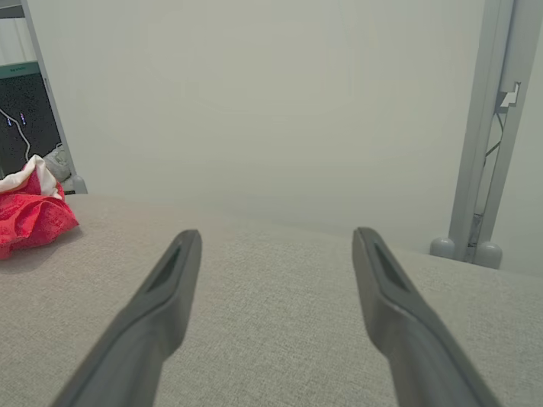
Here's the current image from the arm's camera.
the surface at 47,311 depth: 32 cm
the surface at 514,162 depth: 57 cm
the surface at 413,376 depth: 7 cm
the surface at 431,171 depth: 62 cm
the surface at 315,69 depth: 64 cm
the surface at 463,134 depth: 58 cm
